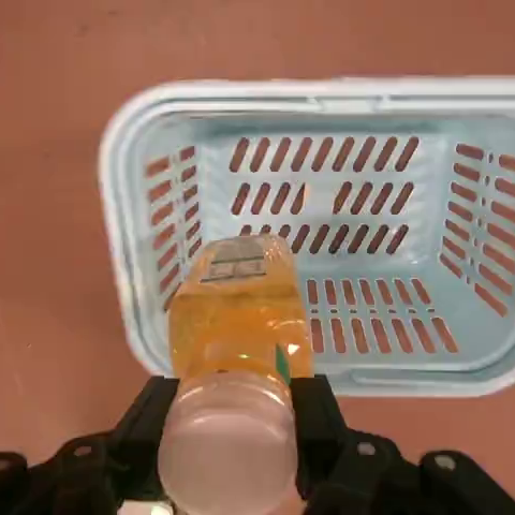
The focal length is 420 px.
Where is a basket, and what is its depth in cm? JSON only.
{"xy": [430, 201], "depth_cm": 44.5}
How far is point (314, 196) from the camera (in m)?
0.452
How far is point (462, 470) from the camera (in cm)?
9.0
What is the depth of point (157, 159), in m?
0.313
